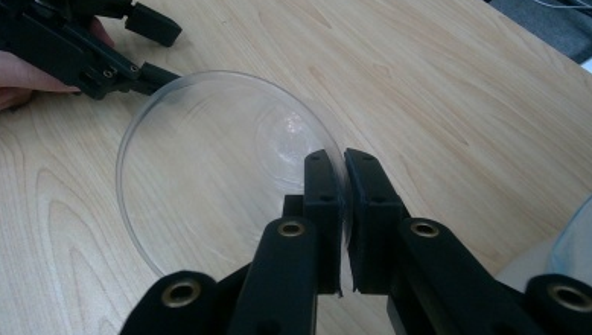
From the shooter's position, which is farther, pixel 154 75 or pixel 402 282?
pixel 154 75

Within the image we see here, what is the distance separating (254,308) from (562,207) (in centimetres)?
28.8

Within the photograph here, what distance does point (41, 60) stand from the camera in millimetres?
201

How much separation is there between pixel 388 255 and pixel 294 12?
1.054 ft

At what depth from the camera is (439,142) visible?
27.1 centimetres

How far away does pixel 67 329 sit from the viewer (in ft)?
0.61

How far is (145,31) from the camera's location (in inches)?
11.24

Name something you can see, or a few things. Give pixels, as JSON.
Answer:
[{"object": "clear round plastic cup", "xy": [212, 169]}]

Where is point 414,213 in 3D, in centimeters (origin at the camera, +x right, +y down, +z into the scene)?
(8.5, 3.3, 23.6)

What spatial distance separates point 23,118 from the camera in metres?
0.25

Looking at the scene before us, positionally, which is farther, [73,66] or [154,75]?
[154,75]

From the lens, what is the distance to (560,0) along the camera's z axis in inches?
58.53

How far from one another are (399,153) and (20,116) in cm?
29.3

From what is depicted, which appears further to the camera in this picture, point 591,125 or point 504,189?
point 591,125

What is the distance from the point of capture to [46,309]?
0.19m

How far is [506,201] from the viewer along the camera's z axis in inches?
9.71

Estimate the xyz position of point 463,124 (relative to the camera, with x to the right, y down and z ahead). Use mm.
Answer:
(146, -38, 283)

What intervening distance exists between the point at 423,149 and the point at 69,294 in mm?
261
